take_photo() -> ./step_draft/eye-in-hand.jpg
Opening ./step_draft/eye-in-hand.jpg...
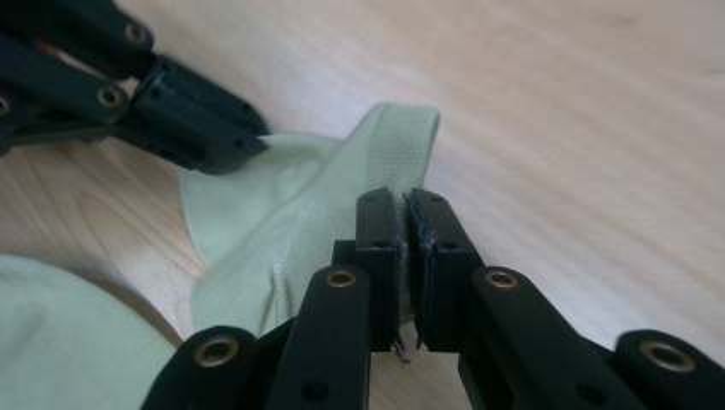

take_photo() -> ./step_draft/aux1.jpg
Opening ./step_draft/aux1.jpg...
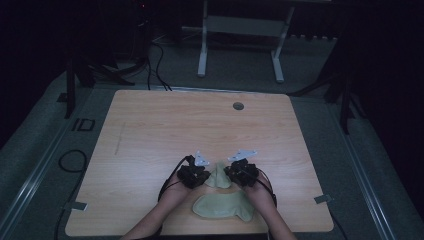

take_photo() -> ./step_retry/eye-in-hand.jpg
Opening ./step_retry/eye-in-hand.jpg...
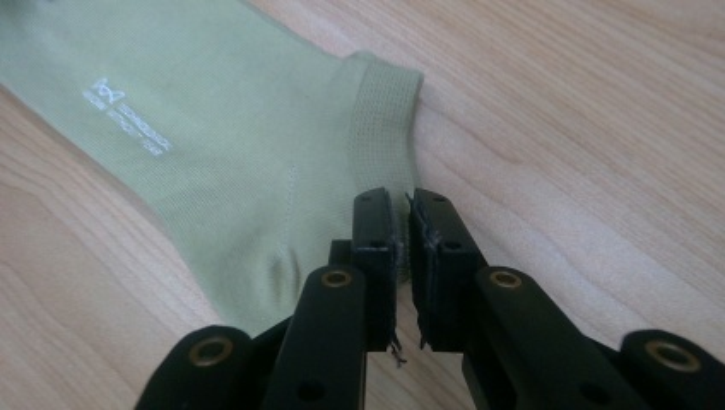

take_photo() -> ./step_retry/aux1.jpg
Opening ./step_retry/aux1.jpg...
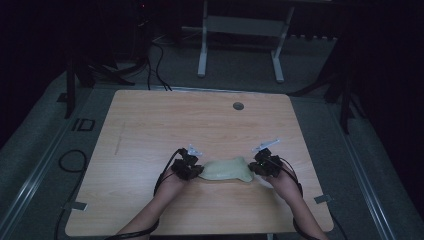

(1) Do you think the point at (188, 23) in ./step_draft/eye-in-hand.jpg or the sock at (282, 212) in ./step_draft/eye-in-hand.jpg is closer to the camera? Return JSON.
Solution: {"estimate": "sock at (282, 212) in ./step_draft/eye-in-hand.jpg"}
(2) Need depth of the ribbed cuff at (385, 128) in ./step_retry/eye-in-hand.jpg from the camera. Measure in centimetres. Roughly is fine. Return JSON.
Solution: {"estimate_cm": 12}
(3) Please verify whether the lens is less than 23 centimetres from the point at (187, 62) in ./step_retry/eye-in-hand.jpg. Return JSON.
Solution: {"estimate": true}
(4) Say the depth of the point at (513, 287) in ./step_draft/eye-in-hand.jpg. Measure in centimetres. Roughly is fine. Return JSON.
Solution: {"estimate_cm": 7}
